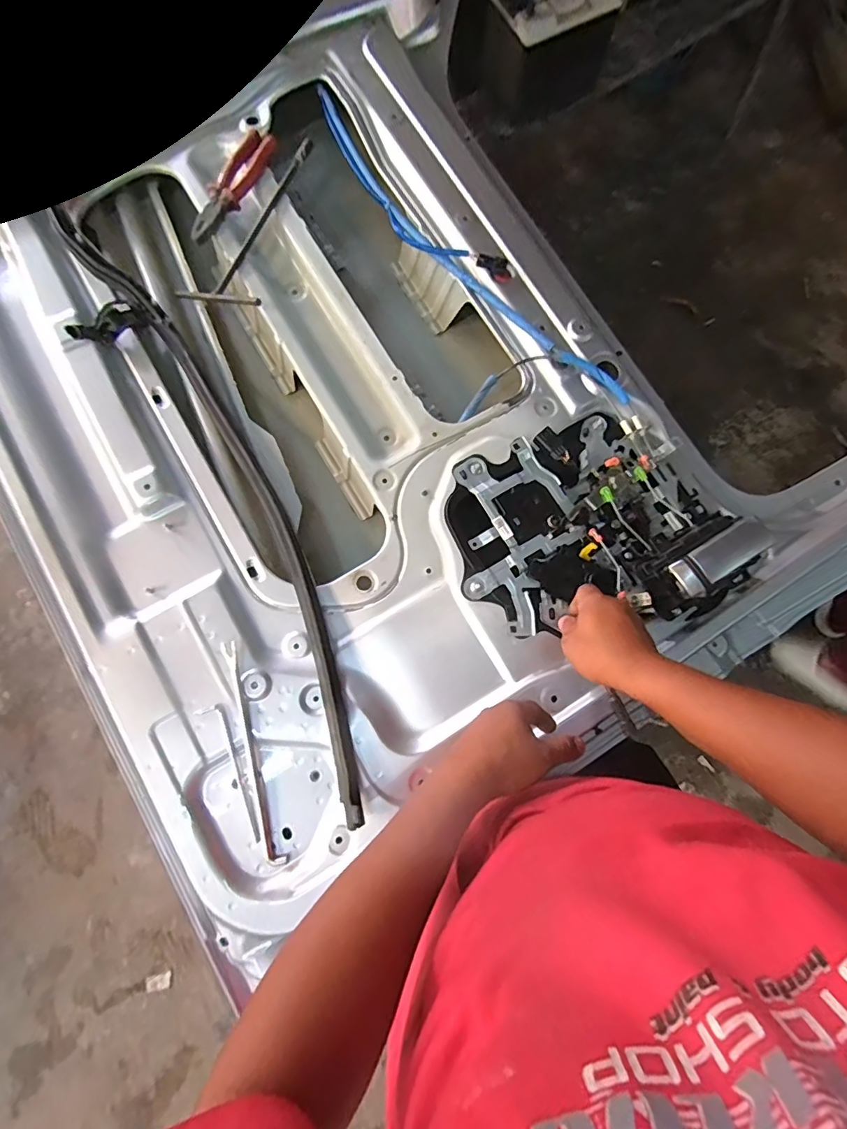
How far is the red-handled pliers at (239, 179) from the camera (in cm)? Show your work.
Opposite edges: (270, 132), (194, 241)
True span across the line of sight ≈ 19.2 cm
Apparent span = √((270 − 194)² + (241 − 132)²) = 133 px
Focal length ≈ 480 px
Depth = focal length × true span / apparent span = 480 × 19.2 / 133 = 69.3 cm
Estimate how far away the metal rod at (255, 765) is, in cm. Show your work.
Opposite edges: (226, 644), (276, 863)
True span across the line of sight ≈ 25.9 cm
Apparent span = √((276 − 226)² + (863 − 644)²) = 225 px
Depth = focal length × true span / apparent span = 480 × 25.9 / 225 = 55.3 cm
